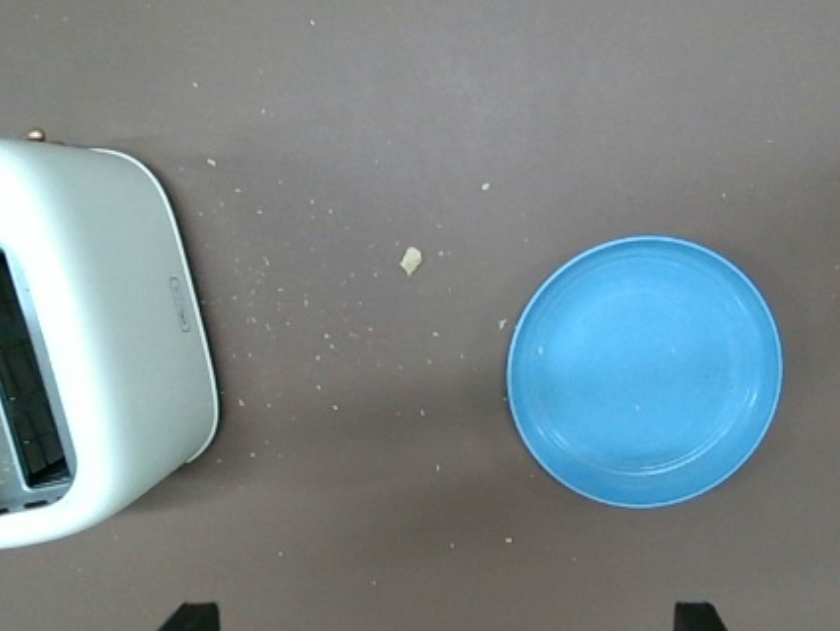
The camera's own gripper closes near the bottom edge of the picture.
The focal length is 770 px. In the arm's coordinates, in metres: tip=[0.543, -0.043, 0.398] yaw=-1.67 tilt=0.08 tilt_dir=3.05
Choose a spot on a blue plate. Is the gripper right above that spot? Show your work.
Blue plate: at (643, 378)
Where the gripper would land: (484, 319)
Offset right in the picture ~ 0.116 m
Offset up in the picture ~ -0.046 m
Picture right, in the arm's axes = (cos(yaw), sin(yaw)) = (cos(-1.67), sin(-1.67)) = (-0.099, -0.995)
Picture up, in the arm's axes = (-sin(yaw), cos(yaw)) = (0.995, -0.099)
Move = offset right * picture right + offset up * picture up = 0.116 * (-0.099, -0.995) + (-0.046) * (0.995, -0.099) = (-0.057, -0.111) m
Goal = tip + move = (0.543, -0.043) + (-0.057, -0.111) = (0.486, -0.154) m
Distance to move = sqrt((-0.057)**2 + (-0.111)**2) = 0.125 m
Lined up (within 0.02 m)? 0.125 >= 0.02, so no
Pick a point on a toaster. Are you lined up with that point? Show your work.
Toaster: at (46, 246)
Where the gripper would land: (484, 319)
Offset right in the picture ~ -0.223 m
Offset up in the picture ~ 0.068 m
Picture right, in the arm's axes = (cos(yaw), sin(yaw)) = (cos(-1.67), sin(-1.67)) = (-0.099, -0.995)
Picture up, in the arm's axes = (-sin(yaw), cos(yaw)) = (0.995, -0.099)
Move = offset right * picture right + offset up * picture up = -0.223 * (-0.099, -0.995) + 0.068 * (0.995, -0.099) = (0.090, 0.215) m
Goal = tip + move = (0.543, -0.043) + (0.090, 0.215) = (0.633, 0.172) m
Distance to move = sqrt(0.090**2 + 0.215**2) = 0.233 m
Lined up (within 0.02 m)? 0.233 >= 0.02, so no
